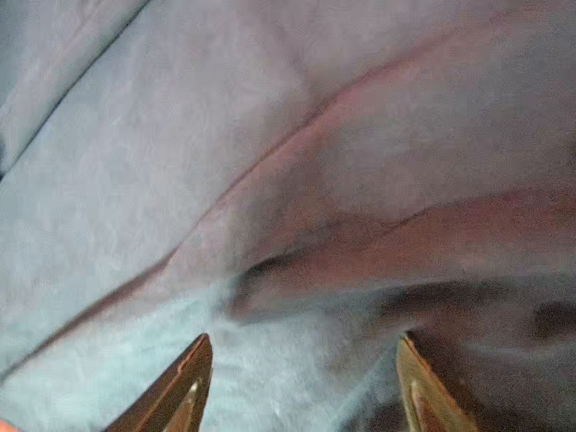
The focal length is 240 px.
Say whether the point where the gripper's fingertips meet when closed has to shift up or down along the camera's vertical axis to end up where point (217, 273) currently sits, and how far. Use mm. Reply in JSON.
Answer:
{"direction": "up", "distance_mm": 23}

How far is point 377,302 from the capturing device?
0.097 m

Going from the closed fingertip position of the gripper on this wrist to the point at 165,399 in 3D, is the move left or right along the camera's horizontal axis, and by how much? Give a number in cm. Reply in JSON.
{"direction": "left", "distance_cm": 3.9}

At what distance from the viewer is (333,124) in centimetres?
9.8

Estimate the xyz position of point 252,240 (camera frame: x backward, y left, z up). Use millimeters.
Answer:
(-113, 16, -11)

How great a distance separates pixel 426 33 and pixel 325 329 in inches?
4.51

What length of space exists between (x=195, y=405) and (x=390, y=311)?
0.077 metres

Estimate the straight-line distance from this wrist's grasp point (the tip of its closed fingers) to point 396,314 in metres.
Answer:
0.040

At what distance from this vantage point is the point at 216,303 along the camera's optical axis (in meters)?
0.124

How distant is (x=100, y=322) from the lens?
0.521 feet

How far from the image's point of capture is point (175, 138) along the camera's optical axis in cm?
12.8

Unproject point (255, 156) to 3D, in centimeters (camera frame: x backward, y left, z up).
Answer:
(-11.3, 1.5, 2.6)

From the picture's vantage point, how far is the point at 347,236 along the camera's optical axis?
102mm

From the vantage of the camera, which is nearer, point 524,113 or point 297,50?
point 524,113

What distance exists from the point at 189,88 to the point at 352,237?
104 mm

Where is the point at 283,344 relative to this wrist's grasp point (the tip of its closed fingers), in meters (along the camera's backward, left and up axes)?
(-0.019, 0.008, -0.007)

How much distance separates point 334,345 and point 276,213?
0.059 m

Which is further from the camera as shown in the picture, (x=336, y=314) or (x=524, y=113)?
(x=336, y=314)

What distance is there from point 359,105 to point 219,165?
2.75 inches

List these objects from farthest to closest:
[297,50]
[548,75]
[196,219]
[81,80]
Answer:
[81,80] → [196,219] → [297,50] → [548,75]

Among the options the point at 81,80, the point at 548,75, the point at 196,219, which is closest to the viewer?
the point at 548,75

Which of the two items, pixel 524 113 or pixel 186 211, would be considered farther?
pixel 186 211

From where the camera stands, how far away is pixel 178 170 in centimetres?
13.0

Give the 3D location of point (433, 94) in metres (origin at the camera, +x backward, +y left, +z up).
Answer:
(-0.084, -0.053, 0.041)

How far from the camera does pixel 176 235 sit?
135 millimetres

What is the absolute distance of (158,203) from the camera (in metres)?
0.137

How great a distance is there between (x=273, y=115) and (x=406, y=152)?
0.190ft
